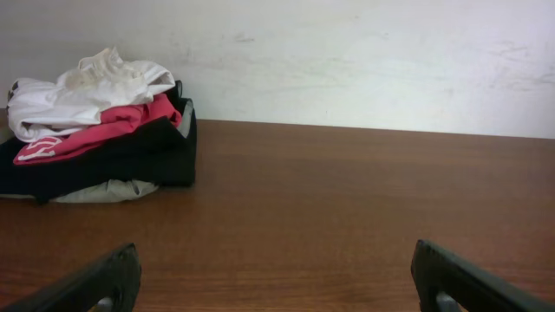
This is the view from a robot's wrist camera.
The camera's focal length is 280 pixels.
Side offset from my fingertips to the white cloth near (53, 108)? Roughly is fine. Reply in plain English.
31 centimetres left to line up with the white cloth near (53, 108).
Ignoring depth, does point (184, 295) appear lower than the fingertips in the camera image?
Yep.
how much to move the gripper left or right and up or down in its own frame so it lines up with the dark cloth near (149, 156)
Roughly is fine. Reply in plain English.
Aligning the claw with the dark cloth near (149, 156) in gripper coordinates takes 18 centimetres left and 10 centimetres down.
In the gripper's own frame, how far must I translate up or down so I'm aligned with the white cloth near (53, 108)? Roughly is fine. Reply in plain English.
The TCP, moving up or down in the gripper frame to center on the white cloth near (53, 108), needs to go 4 centimetres down.
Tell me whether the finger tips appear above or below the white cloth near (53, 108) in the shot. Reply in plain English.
The finger tips appear below the white cloth near (53, 108) in the shot.
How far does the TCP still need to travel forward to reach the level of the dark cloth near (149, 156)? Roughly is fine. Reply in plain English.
Approximately 28 centimetres.
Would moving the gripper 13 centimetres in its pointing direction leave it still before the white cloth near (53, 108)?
Yep
